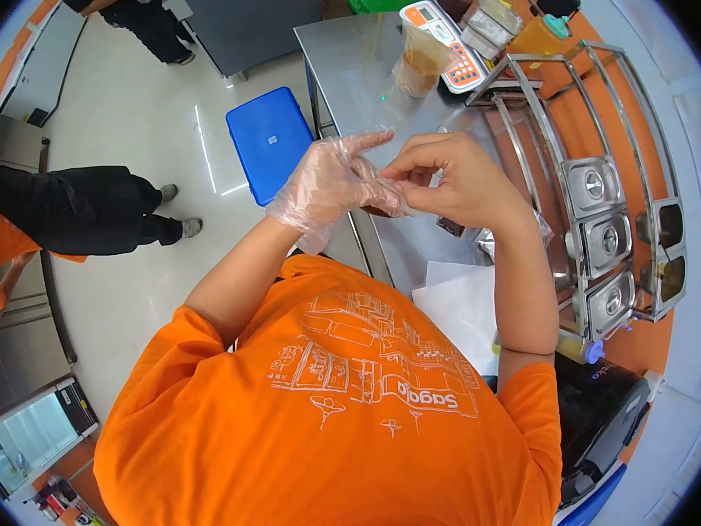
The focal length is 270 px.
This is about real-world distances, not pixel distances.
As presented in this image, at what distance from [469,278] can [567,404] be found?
1.466ft

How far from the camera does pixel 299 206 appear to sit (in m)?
0.259

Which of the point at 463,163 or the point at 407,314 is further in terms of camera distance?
the point at 407,314

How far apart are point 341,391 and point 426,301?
39.0cm

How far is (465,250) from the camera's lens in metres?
0.689

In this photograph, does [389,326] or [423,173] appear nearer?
[423,173]

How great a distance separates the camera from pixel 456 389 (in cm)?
26.3

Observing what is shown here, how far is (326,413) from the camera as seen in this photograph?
0.189 m

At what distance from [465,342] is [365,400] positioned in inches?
17.20

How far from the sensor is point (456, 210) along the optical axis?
0.222 meters

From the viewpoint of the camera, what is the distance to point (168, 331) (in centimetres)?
24.3

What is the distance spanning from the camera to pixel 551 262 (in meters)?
0.583

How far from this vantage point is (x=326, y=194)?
0.850 ft

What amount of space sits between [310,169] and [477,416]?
1.014 ft

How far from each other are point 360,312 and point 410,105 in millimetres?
540

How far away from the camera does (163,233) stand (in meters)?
1.194

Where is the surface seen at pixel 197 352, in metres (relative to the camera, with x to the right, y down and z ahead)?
(-0.137, 0.080, 0.204)

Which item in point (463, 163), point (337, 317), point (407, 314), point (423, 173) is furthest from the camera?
point (407, 314)

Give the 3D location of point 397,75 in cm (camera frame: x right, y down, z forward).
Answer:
(11.4, -43.4, 50.4)

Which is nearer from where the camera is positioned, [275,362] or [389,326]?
[275,362]

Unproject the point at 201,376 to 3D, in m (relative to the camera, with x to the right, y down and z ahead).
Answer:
(-0.121, 0.093, 0.181)

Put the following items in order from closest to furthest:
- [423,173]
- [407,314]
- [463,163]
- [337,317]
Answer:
[463,163]
[423,173]
[337,317]
[407,314]

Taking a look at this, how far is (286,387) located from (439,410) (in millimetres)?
154
